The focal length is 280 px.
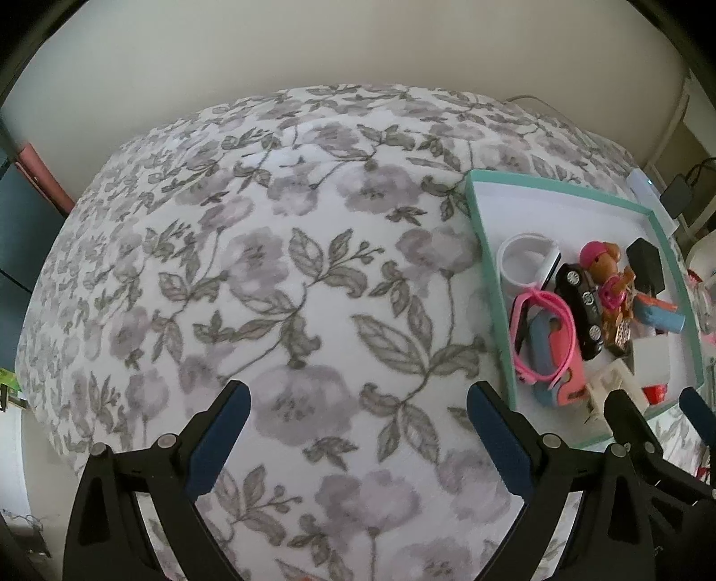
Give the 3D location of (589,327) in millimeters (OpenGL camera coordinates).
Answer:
(160, -14, -139)

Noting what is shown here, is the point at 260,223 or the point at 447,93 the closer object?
the point at 260,223

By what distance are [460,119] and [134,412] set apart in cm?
50.3

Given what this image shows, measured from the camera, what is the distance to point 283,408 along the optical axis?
0.18 m

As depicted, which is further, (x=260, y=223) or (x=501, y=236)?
(x=260, y=223)

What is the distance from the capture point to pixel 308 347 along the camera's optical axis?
192mm

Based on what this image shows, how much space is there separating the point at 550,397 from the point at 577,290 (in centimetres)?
7.8

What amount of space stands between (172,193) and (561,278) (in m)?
0.44

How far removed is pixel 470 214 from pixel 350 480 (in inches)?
9.25

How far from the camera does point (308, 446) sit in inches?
6.49

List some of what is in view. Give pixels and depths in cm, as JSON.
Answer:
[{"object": "floral bed cover", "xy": [278, 277], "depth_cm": 21.7}]

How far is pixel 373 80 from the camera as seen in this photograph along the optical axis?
13.80 inches

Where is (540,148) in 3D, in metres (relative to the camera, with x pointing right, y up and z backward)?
(0.244, 0.212, -0.259)

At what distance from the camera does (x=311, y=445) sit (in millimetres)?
165

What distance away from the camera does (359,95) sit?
332mm

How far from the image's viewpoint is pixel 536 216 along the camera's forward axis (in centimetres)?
21.3

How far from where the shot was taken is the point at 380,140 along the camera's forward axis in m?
0.27

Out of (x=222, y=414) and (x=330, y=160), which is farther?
(x=330, y=160)
